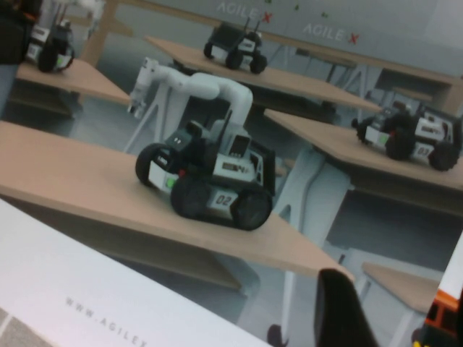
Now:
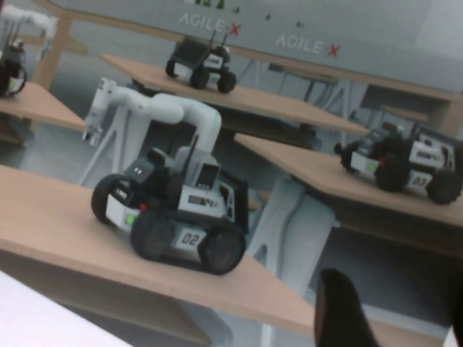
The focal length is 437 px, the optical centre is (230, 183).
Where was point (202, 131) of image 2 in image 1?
[235, 106]
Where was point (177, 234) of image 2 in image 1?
[212, 196]
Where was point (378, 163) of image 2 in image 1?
[389, 135]
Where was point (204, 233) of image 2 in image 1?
[236, 195]
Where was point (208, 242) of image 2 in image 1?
[239, 203]
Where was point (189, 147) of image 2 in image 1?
[223, 121]
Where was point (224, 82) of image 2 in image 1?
[256, 64]
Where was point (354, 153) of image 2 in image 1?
[368, 127]
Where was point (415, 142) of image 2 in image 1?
[420, 119]
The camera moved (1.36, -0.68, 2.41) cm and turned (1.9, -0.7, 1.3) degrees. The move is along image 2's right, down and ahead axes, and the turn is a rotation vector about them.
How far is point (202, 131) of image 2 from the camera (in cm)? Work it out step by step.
In image 1: (235, 106)
Lens distortion: small
Without the rotation = (235, 106) rotated by (-1.9, 0.7, -1.3) degrees = (239, 121)
Parallax in x = 239 − 202 = 37 px
Pixels from centre = 239 − 230 = 9 px
Depth = (focal length × move right − pixels from centre × move ahead) ÷ parallax = (437 × 1.36 − 9 × 2.41) ÷ 37 = (594.32 − 21.69) ÷ 37 = 572.63 ÷ 37 = 15.5 cm
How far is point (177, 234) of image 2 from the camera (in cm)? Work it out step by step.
In image 1: (212, 196)
Lens distortion: small
Without the rotation = (212, 196) rotated by (-1.9, 0.7, -1.3) degrees = (218, 211)
Parallax in x = 218 − 177 = 41 px
Pixels from centre = 218 − 230 = -12 px
Depth = (focal length × move right − pixels from centre × move ahead) ÷ parallax = (437 × 1.36 − (-12) × 2.41) ÷ 41 = (594.32 − (-28.92)) ÷ 41 = 623.24 ÷ 41 = 15.2 cm
